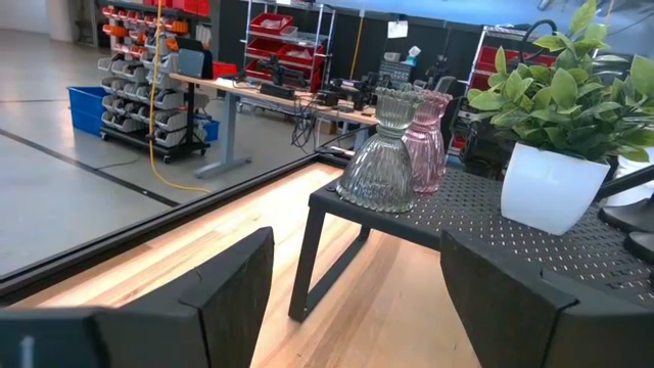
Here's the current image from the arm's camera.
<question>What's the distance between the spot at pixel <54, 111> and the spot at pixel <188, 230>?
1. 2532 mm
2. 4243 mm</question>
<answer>2</answer>
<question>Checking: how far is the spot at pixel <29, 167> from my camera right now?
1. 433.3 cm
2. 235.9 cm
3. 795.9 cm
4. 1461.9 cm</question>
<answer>2</answer>
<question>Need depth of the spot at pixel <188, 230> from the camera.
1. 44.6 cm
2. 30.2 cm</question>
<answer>1</answer>
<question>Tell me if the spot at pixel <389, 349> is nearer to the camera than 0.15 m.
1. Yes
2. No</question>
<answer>2</answer>
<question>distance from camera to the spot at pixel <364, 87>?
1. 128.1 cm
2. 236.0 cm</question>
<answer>2</answer>
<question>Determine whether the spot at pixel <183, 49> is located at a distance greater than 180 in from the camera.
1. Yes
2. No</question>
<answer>2</answer>
